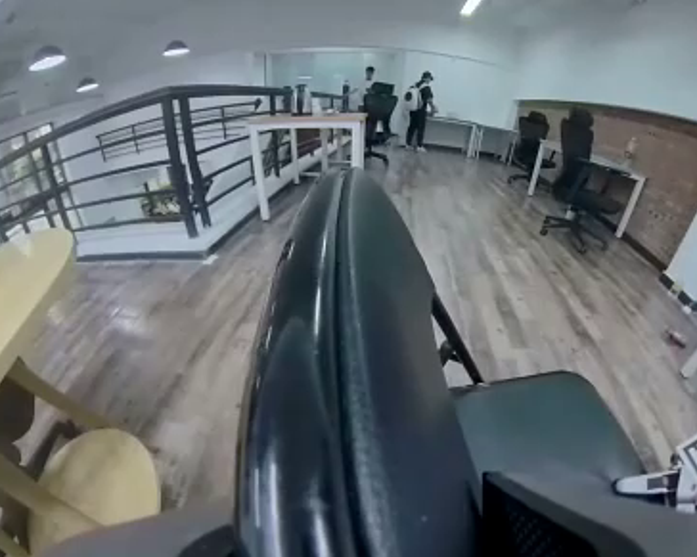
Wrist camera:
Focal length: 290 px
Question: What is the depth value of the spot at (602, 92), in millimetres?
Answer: Depth: 2687 millimetres.

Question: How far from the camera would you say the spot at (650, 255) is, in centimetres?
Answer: I'd estimate 198.5 centimetres.

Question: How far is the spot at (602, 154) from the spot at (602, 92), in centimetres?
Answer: Around 88.1 centimetres.

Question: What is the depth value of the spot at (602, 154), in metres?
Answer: It's about 2.790 metres away.

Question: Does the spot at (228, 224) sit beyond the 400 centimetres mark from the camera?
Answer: No

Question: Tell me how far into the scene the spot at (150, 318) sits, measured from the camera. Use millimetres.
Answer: About 1386 millimetres from the camera.

